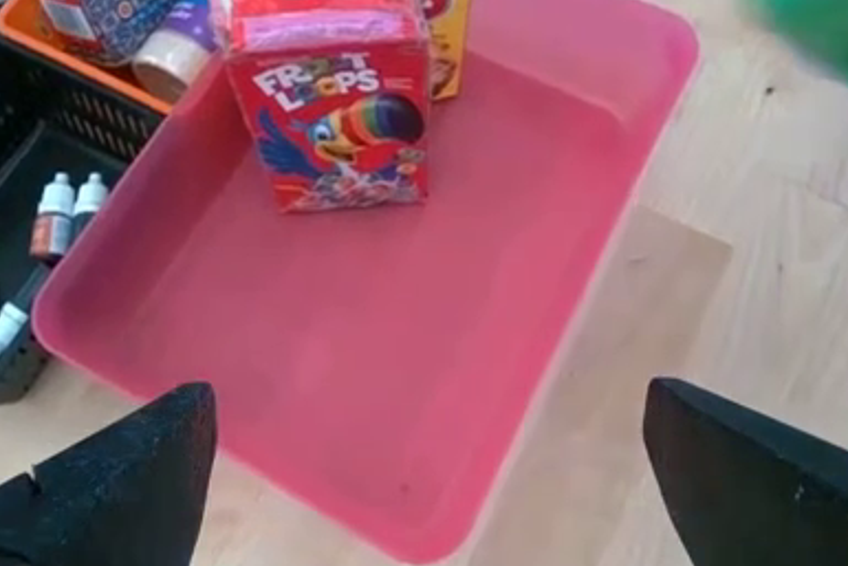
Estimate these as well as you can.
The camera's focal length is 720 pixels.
From the fingertips, how far forward (along the gripper axis) is the smooth pink plastic tray at pixel (368, 320)? Roughly is fine. -> Along the gripper's pointing direction, the smooth pink plastic tray at pixel (368, 320) lies ahead of the fingertips by 213mm.
From the fingertips, how far forward (along the gripper axis) is the red carton at pixel (324, 20)? Roughly is fine. -> Along the gripper's pointing direction, the red carton at pixel (324, 20) lies ahead of the fingertips by 158mm.
From the fingertips, how far forward (along the gripper axis) is the black basket at pixel (16, 111)? Roughly is fine. -> Along the gripper's pointing direction, the black basket at pixel (16, 111) lies ahead of the fingertips by 273mm.
Tell me the up/down offset of the black basket at pixel (16, 111) relative to the end effector's line of sight in the wrist image. Roughly is fine. -> To line the gripper up with the black basket at pixel (16, 111) in its own frame, it must move 13mm up.
What horizontal-and-vertical displacement aligns the gripper with the red carton at pixel (324, 20)? Roughly is fine. -> The horizontal and vertical correction to target the red carton at pixel (324, 20) is 22mm left and 56mm up.
